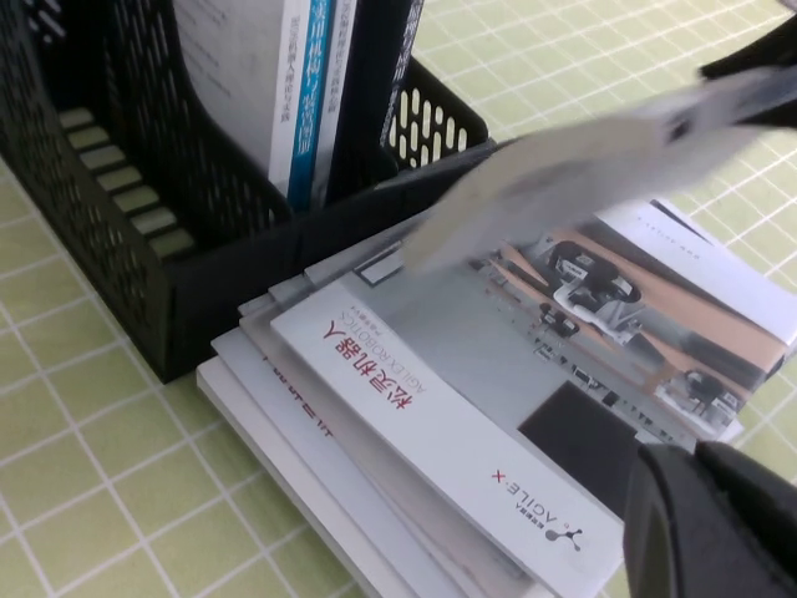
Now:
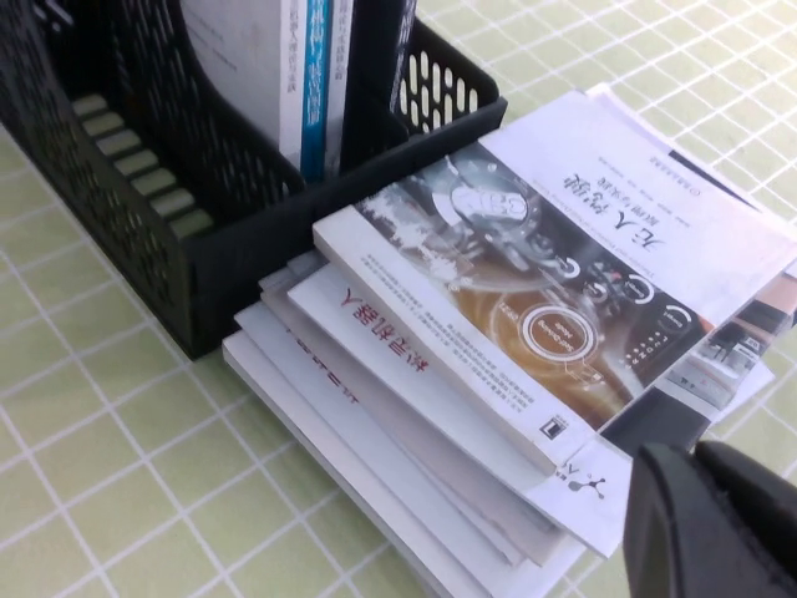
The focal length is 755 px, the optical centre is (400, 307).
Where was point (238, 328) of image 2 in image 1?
[214, 354]
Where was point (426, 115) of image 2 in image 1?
[414, 149]
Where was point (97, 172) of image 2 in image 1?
[80, 187]
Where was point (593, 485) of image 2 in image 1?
[570, 536]
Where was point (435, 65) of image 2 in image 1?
[426, 102]
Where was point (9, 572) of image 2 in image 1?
out of view
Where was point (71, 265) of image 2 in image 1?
[45, 279]
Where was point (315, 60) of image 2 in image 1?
[310, 91]
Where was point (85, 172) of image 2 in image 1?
[67, 186]
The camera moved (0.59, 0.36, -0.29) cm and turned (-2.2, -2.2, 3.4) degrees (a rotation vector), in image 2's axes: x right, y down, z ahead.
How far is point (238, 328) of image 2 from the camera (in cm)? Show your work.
Same point in image 1: (214, 354)
Lens distortion: small
Corrected for the turn = (214, 354) rotated by (2.2, 2.2, -3.4) degrees = (247, 335)
Parallax in x = 247 - 238 = 9 px, too small to triangulate
Estimated depth ≈ 47.4 cm
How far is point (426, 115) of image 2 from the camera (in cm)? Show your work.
Same point in image 1: (414, 149)
Lens distortion: small
Corrected for the turn = (414, 149) rotated by (2.2, 2.2, -3.4) degrees = (433, 117)
Parallax in x = 433 - 426 = 7 px, too small to triangulate
Estimated depth ≈ 59.1 cm
